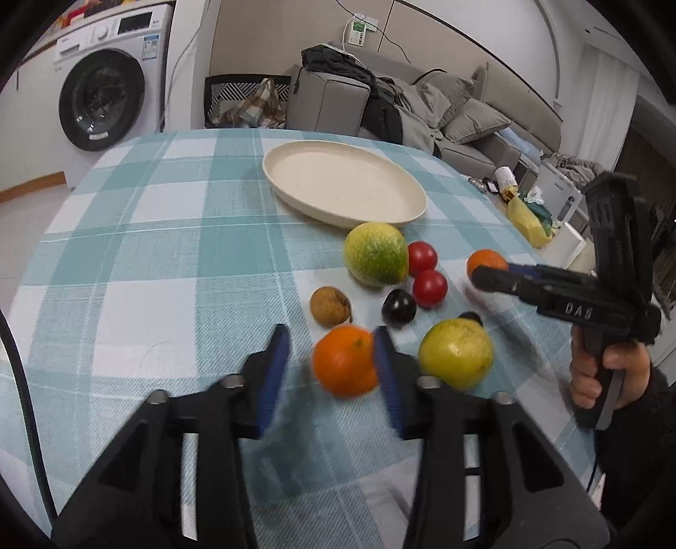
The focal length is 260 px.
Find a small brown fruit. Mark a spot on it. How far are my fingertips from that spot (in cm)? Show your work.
Where the fingertips would meet: at (331, 334), depth ≈ 13.1 cm
Small brown fruit: at (329, 305), depth ≈ 19.2 cm
Forward = object depth − fingertip depth = 19.2 − 13.1 = 6.1 cm
Right of the fingertips ≈ -0.1 cm
Down from the fingertips ≈ -0.5 cm
Total distance = √(forward² + right² + down²) = √(6.1² + (-0.1)² + (-0.5)²) = 6.1 cm
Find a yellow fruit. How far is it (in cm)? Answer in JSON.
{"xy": [456, 351], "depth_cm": 16.2}
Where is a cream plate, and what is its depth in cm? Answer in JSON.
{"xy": [343, 186], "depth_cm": 36.8}
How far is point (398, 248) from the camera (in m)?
0.220
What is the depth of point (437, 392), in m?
0.071
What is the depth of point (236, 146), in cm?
41.8
